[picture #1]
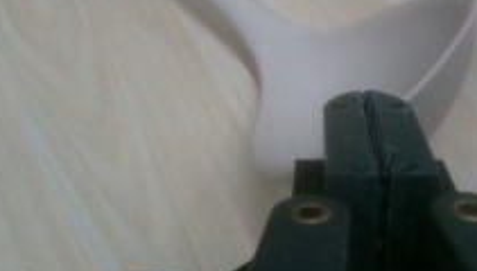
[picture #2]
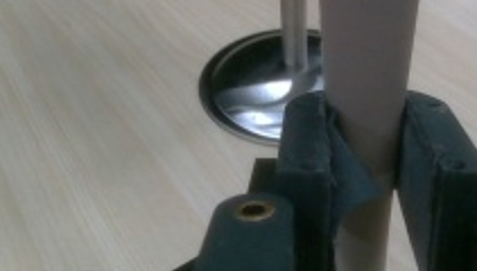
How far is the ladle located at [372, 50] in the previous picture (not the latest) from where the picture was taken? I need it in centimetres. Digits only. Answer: 18.4
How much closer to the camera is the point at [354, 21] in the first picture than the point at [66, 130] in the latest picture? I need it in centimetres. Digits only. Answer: 16.6
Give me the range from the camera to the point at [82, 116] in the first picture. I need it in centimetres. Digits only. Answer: 19.4
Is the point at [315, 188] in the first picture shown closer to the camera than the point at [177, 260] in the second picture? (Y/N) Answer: Y
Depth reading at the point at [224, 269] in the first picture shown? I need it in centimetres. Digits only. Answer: 16.8
